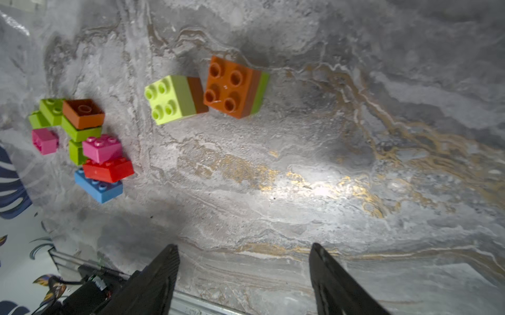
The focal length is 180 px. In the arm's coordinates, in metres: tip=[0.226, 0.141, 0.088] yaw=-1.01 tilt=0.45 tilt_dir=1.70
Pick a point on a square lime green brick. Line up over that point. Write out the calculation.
Square lime green brick: pixel (167, 94)
Going straight down, the gripper lands at: (280, 188)
Offset right in the image ≈ -0.087 m
Offset up in the image ≈ 0.078 m
Image right, in the arm's axes = (cos(yaw), sin(yaw)) = (cos(-1.01), sin(-1.01)) = (0.532, -0.847)
Image up, in the arm's axes = (-sin(yaw), cos(yaw)) = (0.847, 0.532)
Move = offset right × image right + offset up × image up = -0.087 × (0.532, -0.847) + 0.078 × (0.847, 0.532) = (0.020, 0.115) m
New position = tip + move = (0.226, 0.141) + (0.020, 0.115) = (0.246, 0.256) m
Length of the move = √(0.020² + 0.115²) = 0.117 m
Lined up already (within 0.02 m)? 0.117 ≥ 0.02, so no
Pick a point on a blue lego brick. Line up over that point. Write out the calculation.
Blue lego brick: pixel (102, 190)
Going straight down, the gripper lands at: (280, 188)
Offset right in the image ≈ -0.250 m
Offset up in the image ≈ -0.044 m
Image right, in the arm's axes = (cos(yaw), sin(yaw)) = (cos(-1.01), sin(-1.01)) = (0.532, -0.847)
Image up, in the arm's axes = (-sin(yaw), cos(yaw)) = (0.847, 0.532)
Move = offset right × image right + offset up × image up = -0.250 × (0.532, -0.847) + (-0.044) × (0.847, 0.532) = (-0.170, 0.188) m
New position = tip + move = (0.226, 0.141) + (-0.170, 0.188) = (0.056, 0.329) m
Length of the move = √((-0.170)² + 0.188²) = 0.253 m
Lined up already (within 0.02 m)? 0.253 ≥ 0.02, so no
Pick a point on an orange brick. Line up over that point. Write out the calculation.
Orange brick: pixel (83, 113)
Going straight down, the gripper lands at: (280, 188)
Offset right in the image ≈ -0.256 m
Offset up in the image ≈ 0.058 m
Image right, in the arm's axes = (cos(yaw), sin(yaw)) = (cos(-1.01), sin(-1.01)) = (0.532, -0.847)
Image up, in the arm's axes = (-sin(yaw), cos(yaw)) = (0.847, 0.532)
Move = offset right × image right + offset up × image up = -0.256 × (0.532, -0.847) + 0.058 × (0.847, 0.532) = (-0.087, 0.248) m
New position = tip + move = (0.226, 0.141) + (-0.087, 0.248) = (0.139, 0.389) m
Length of the move = √((-0.087)² + 0.248²) = 0.263 m
Lined up already (within 0.02 m)? 0.263 ≥ 0.02, so no
